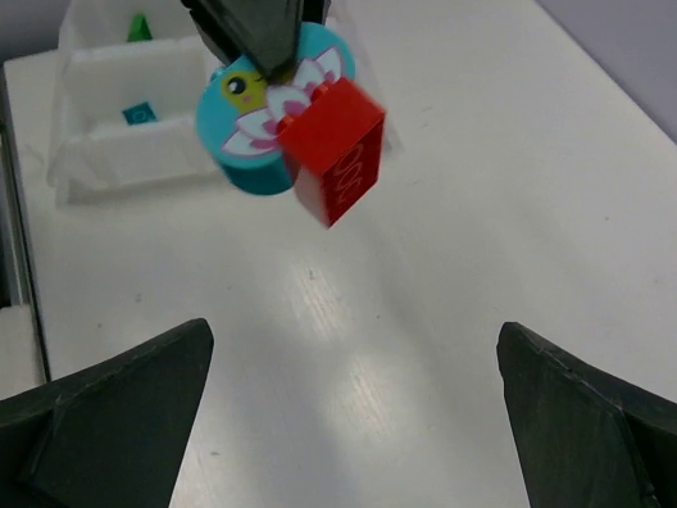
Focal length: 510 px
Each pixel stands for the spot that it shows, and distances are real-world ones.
**The spot at pixel <518, 258> and the spot at pixel <407, 62>: distance? Use a full sentence.**
From the spot at pixel <518, 258> to the spot at pixel <407, 62> it is 0.304 metres.

**From the camera, how far is the spot at pixel <255, 200>? Use a full sentence.**
In this image, the depth of the spot at pixel <255, 200> is roughly 0.531 metres.

**Determine the distance from the spot at pixel <358, 28> to the spot at pixel <631, 141>. Use a full sentence.**
The actual distance between the spot at pixel <358, 28> and the spot at pixel <631, 141> is close to 0.371 metres.

**does the camera sit more than 0.2 metres from the spot at pixel <518, 258>
Answer yes or no.**
yes

**What's the depth of the spot at pixel <407, 62> in this frame? Use a full sentence.**
The range from the camera to the spot at pixel <407, 62> is 0.639 metres.

**From this vantage point, how far off is the spot at pixel <631, 141>? Use a full sentence.**
In camera coordinates, the spot at pixel <631, 141> has a depth of 0.561 metres.

**Does the spot at pixel <377, 388> appear deeper in the image than the spot at pixel <358, 28>? Answer yes or no.**
no

**How far back from the lens is the spot at pixel <110, 62>? Use a full sentence.**
The spot at pixel <110, 62> is at a depth of 0.536 metres.

